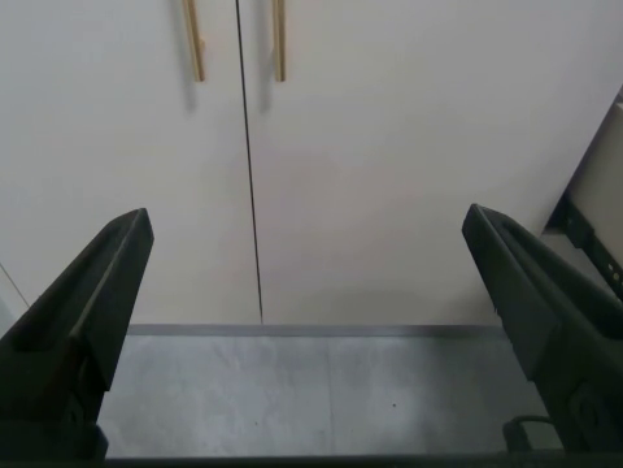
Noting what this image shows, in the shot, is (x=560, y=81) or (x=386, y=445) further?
(x=386, y=445)

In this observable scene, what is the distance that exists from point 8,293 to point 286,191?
0.492m

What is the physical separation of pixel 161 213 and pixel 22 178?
17.3 centimetres

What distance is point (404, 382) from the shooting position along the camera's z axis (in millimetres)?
765

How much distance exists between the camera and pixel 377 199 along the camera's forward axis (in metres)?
0.545

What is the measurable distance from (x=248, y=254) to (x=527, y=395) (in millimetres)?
552

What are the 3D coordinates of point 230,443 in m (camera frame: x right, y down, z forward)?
(-0.132, 0.338, 0.670)

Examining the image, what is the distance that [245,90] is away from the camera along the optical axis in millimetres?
438

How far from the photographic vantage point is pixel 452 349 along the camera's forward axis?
2.687ft

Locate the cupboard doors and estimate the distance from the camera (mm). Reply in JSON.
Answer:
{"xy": [386, 155], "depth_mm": 502}

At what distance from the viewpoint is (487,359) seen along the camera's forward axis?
808 mm

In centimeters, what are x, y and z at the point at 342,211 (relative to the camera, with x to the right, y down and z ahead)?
(3.8, -3.0, 55.5)

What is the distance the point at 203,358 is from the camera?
77.8 cm

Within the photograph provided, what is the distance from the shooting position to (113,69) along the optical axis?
0.414 metres

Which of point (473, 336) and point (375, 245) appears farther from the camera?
point (473, 336)

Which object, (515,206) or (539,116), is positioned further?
(515,206)

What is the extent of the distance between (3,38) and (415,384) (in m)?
0.763

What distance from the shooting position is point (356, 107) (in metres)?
0.458
